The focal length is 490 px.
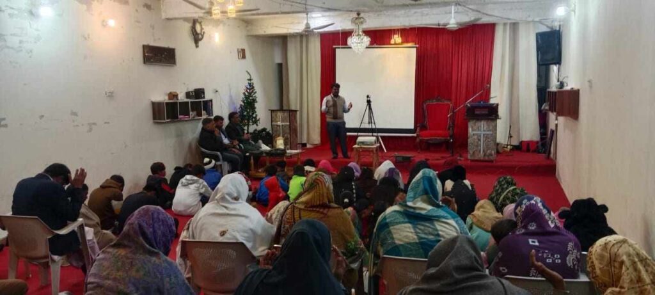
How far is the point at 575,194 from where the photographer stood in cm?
573

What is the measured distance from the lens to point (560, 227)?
246 cm

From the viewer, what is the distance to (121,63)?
6.52 m

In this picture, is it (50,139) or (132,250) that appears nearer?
(132,250)

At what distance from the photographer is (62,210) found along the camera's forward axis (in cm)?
353

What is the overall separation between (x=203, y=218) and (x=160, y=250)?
79 cm

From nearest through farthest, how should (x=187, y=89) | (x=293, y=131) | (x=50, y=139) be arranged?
(x=50, y=139) → (x=187, y=89) → (x=293, y=131)

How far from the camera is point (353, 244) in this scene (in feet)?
9.61

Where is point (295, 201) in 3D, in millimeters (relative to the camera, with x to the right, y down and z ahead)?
(-203, 338, 3088)

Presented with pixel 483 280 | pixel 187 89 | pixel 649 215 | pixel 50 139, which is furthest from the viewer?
pixel 187 89

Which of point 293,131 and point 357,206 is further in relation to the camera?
point 293,131

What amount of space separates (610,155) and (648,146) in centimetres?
115

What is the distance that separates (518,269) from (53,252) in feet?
10.1

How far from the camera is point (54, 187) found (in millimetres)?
3543

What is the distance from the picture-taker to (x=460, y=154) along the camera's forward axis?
29.1 feet

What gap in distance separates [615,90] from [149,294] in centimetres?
361

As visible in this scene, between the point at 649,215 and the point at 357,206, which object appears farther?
the point at 357,206

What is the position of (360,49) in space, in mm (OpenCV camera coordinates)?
(553, -1642, 8234)

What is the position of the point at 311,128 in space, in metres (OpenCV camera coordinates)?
(-0.35, -0.42, 10.81)

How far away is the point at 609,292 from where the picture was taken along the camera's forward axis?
199 centimetres

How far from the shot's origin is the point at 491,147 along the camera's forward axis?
8078 mm

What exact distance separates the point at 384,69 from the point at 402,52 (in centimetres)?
48

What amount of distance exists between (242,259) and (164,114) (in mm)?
4948
